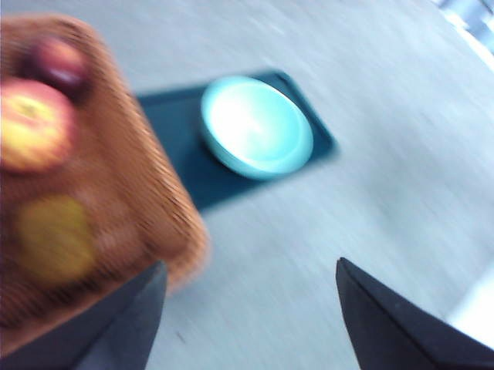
Is the gripper's aim off the dark rectangular tray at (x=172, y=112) by no more than 2 inches? Write 1 for yes and 0 for no.
0
Shift needed to aim at the red-and-yellow apple at (x=38, y=115), excluding any forward motion? Reply in plain English.
6.6 inches left and 1.0 inches up in the end effector's frame.
Compute the lateral displacement of the basket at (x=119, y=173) from the center of the fingertips. Reply in plain English.
Approximately 5.1 inches left.
how far ahead along the gripper direction is the basket
Reply in plain English.
8.4 inches ahead.
Robot, is the teal bowl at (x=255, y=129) under 7 inches from your finger tips? Write 1 for yes and 0 for no.
0
Forward distance along the gripper's axis, fingertips to the red-and-yellow apple at (x=38, y=115)? Reply in plain English.
Looks like 6.7 inches.
